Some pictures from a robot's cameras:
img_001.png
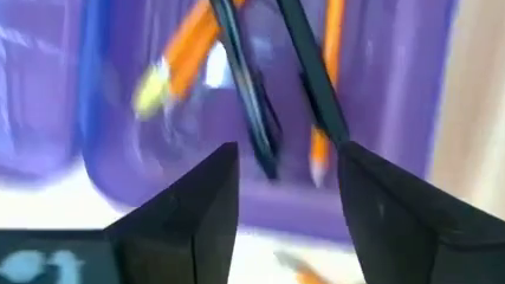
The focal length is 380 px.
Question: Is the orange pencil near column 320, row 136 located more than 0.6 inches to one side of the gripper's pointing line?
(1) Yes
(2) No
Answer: (1)

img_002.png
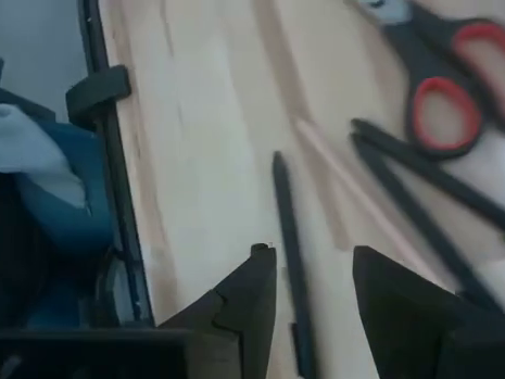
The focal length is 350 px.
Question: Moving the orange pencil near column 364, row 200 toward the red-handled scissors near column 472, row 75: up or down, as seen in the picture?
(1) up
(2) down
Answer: (1)

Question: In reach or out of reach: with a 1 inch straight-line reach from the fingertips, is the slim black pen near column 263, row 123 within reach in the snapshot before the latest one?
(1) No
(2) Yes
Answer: (1)

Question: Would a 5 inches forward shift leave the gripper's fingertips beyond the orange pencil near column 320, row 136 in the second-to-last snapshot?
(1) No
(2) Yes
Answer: (2)

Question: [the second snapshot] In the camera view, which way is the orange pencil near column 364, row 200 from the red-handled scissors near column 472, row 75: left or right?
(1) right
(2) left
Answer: (2)

